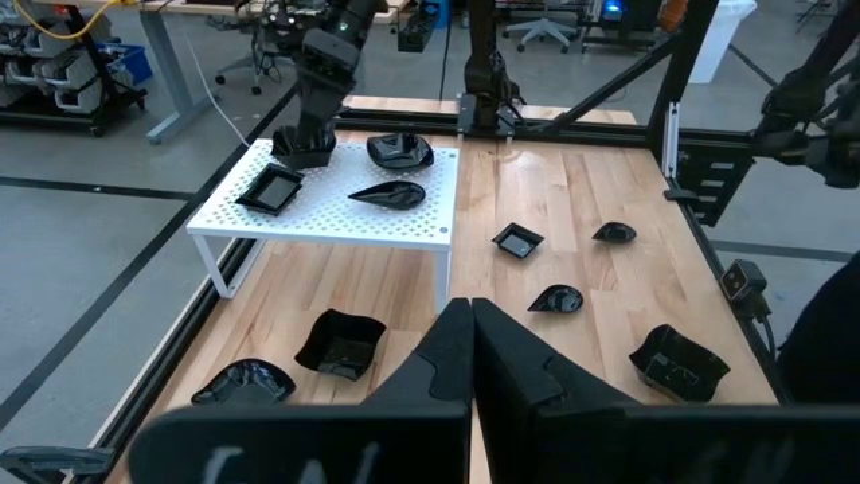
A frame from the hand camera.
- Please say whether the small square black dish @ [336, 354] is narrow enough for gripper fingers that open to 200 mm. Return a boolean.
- True
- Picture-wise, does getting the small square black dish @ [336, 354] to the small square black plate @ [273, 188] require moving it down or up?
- Up
